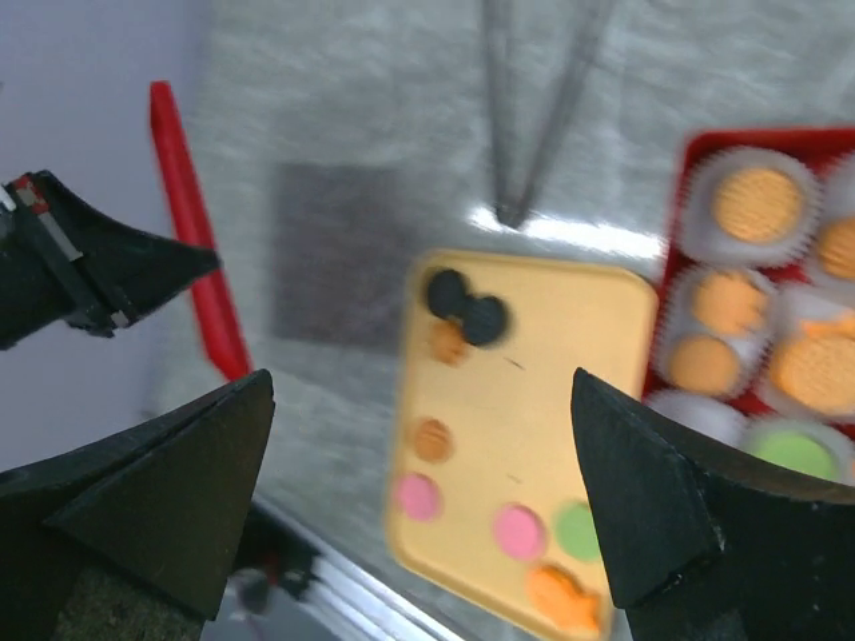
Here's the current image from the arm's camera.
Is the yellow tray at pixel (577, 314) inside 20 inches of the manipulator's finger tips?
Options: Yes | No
Yes
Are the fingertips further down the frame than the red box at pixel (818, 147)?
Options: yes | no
yes
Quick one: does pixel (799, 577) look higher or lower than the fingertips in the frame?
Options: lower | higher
lower
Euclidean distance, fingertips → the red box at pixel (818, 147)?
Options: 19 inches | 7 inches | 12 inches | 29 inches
12 inches
